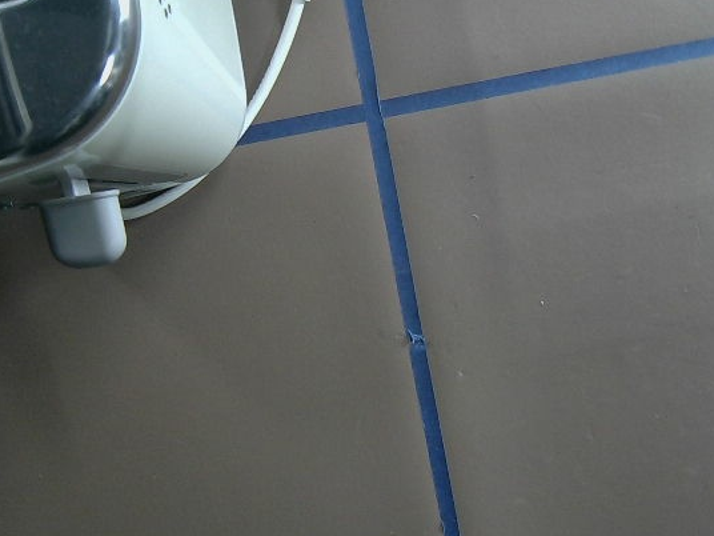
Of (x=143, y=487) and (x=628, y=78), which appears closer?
(x=628, y=78)

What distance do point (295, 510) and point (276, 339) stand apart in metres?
0.106

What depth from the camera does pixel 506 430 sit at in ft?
1.208

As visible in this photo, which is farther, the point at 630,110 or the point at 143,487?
the point at 143,487

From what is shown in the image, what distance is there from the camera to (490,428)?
0.369m

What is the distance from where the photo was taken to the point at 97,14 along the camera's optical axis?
6.82 inches

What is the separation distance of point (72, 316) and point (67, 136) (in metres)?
0.218

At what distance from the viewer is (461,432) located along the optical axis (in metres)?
0.369

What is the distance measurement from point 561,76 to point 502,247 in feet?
0.333

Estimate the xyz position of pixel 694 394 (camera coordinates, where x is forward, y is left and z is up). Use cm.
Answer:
(36.3, -20.2, -7.5)

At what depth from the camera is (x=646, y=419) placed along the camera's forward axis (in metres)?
0.365

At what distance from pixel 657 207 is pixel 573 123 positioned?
6.9 centimetres

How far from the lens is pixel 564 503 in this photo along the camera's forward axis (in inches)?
14.63

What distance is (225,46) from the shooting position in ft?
0.963

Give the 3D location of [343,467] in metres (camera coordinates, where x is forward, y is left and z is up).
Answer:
(0.374, 0.008, -0.120)

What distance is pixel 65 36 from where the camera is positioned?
0.173 metres

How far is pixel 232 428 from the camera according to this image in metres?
0.373

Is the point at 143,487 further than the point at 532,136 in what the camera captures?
Yes

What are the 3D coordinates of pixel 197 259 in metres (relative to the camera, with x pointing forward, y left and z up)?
(0.364, 0.092, 0.005)

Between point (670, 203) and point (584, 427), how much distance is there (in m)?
0.141

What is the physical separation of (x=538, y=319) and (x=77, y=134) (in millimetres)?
269
